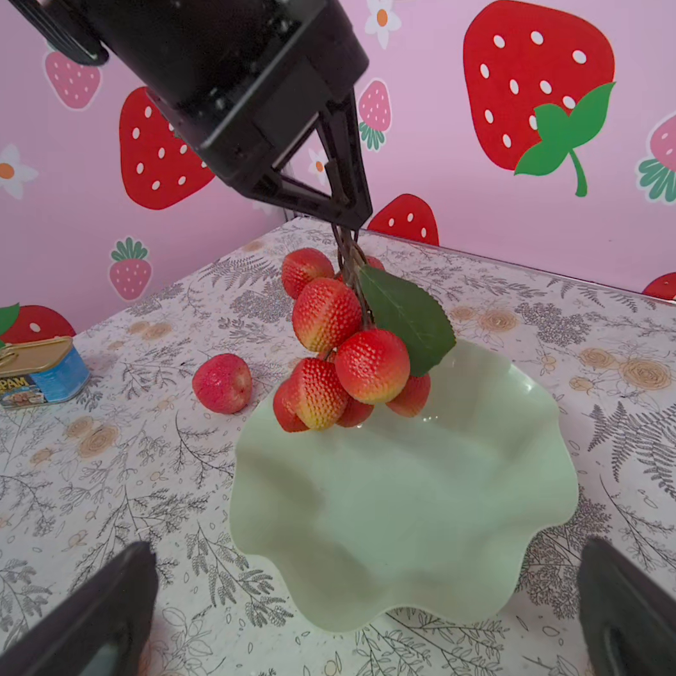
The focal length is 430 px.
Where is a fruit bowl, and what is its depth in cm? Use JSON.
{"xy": [394, 513], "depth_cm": 31.2}
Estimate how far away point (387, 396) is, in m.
0.221
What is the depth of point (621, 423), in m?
0.350
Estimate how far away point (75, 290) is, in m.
0.661
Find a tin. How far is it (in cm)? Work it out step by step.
Location: (36, 372)
Endpoints: (26, 343), (36, 404)
Apparent span = √((36 − 26)² + (404 − 343)²) = 62 px
Actual span ≈ 7.0 cm
Distance from the camera = focal length × actual span / apparent span = 430 × 7.0 / 62 = 48.5 cm
